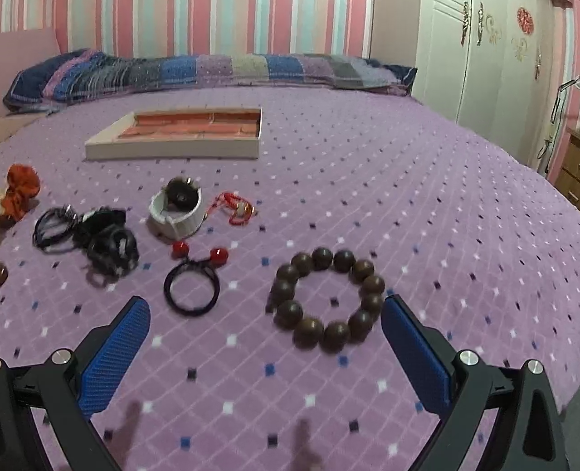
The spot at pixel (349,389) appears at a camera distance of 17.2 centimetres.
The photo places the spot at pixel (148,356) at a depth of 16.7 centimetres.
The distance from the spot at pixel (402,270) to the spot at pixel (148,356) is 23.2 centimetres.
